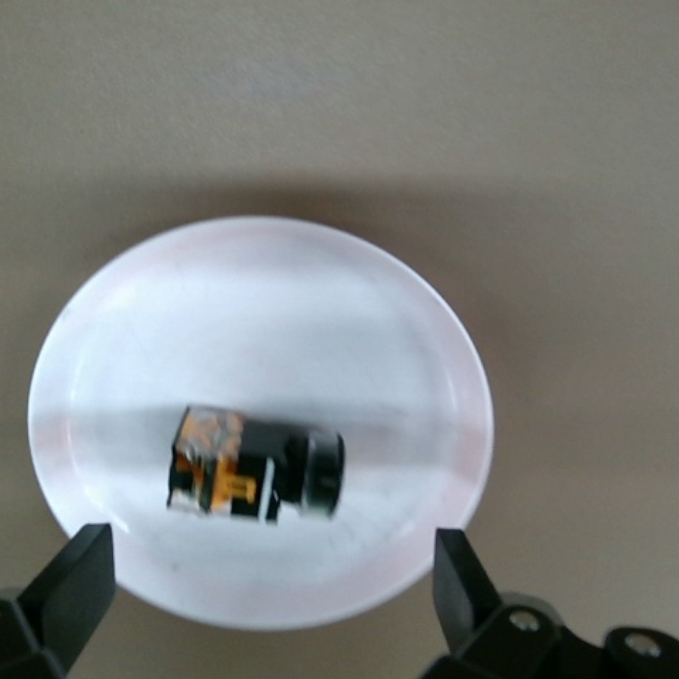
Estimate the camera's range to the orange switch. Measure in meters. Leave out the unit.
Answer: 0.205
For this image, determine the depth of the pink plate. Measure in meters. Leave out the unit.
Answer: 0.214
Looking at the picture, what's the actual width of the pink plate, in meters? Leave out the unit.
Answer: 0.183
